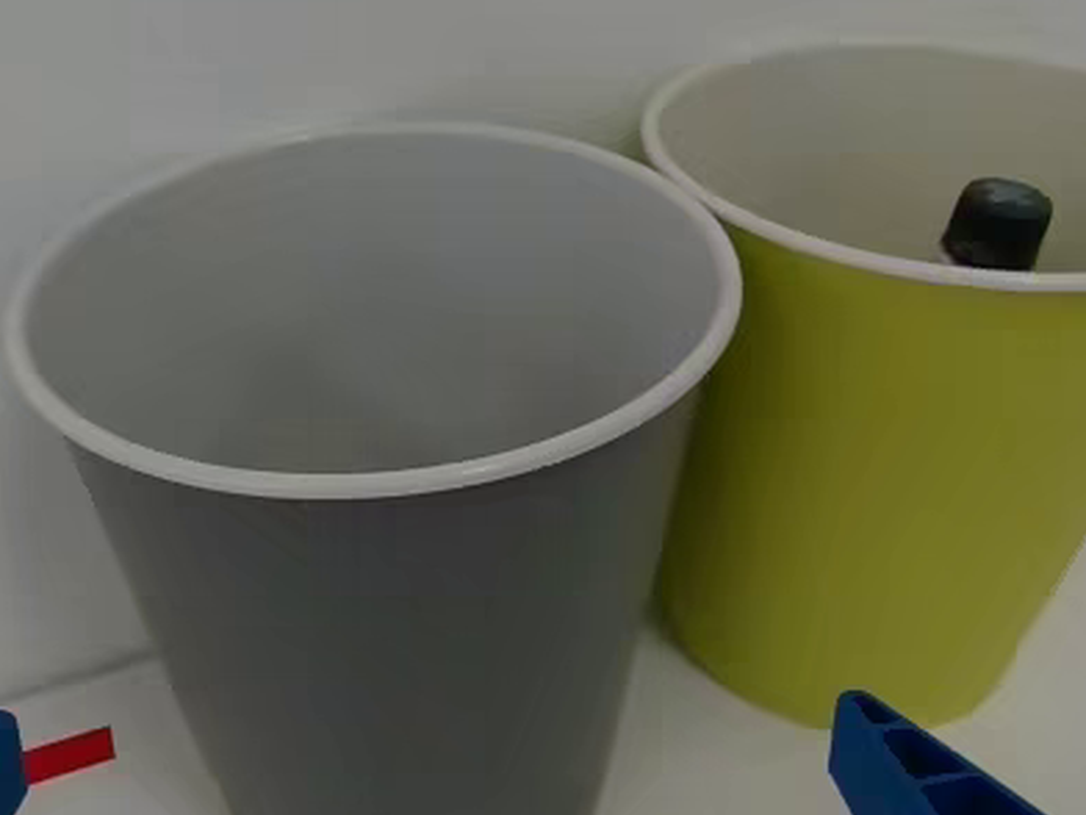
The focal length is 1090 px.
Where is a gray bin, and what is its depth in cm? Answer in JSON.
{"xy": [397, 494], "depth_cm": 23.8}
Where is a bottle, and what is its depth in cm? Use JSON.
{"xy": [987, 225], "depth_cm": 37.2}
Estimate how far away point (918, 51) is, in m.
0.45
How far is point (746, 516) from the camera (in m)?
0.40
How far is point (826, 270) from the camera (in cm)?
31.5
